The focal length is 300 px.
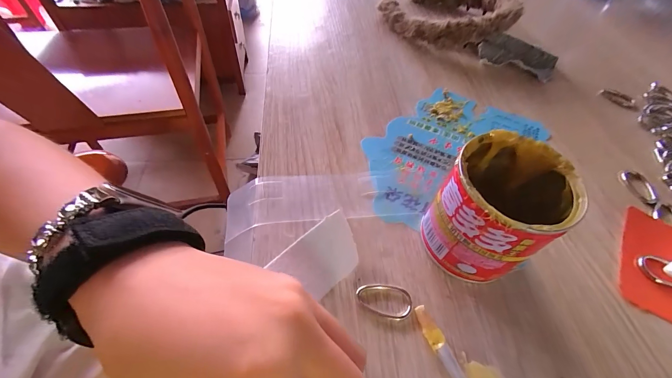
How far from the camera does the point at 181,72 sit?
620mm

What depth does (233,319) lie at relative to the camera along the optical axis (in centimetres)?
10.2

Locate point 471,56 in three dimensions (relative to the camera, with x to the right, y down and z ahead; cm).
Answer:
(15.4, -15.0, 34.2)

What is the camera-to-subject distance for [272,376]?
0.303 ft

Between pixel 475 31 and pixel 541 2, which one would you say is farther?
pixel 541 2

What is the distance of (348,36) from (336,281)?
0.935 feet

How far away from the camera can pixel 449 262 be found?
0.593ft

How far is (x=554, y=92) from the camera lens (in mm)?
323

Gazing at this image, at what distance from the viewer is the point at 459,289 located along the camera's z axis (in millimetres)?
184

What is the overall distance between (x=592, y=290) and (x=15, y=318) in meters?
0.477

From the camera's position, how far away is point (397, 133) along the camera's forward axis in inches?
10.19

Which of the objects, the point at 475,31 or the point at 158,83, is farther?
the point at 158,83

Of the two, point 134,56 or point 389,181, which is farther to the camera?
point 134,56

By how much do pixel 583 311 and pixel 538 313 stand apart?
29 millimetres

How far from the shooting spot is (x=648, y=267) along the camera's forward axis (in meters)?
0.203

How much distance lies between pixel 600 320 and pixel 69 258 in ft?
0.919

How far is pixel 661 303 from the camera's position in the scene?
0.190 metres

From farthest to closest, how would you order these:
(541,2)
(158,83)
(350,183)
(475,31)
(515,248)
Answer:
(158,83)
(541,2)
(475,31)
(350,183)
(515,248)

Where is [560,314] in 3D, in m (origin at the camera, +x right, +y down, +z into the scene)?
(0.137, 0.076, 0.184)

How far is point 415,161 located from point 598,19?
53.3cm

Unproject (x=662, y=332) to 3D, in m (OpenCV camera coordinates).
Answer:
(0.195, 0.085, 0.180)

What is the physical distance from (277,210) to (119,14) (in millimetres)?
1296

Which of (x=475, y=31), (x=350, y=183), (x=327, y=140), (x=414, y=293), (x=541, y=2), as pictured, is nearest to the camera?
(x=414, y=293)
